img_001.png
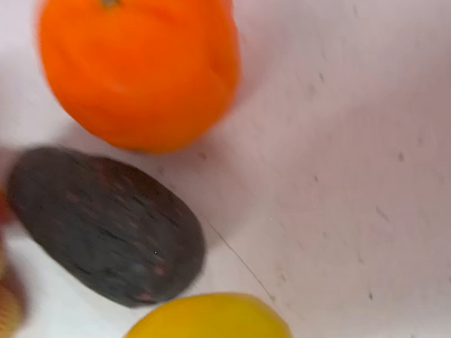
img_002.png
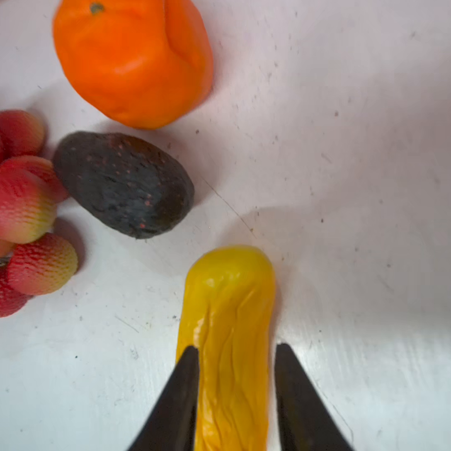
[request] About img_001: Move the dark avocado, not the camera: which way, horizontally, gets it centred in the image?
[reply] right
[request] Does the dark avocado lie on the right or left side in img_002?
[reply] left
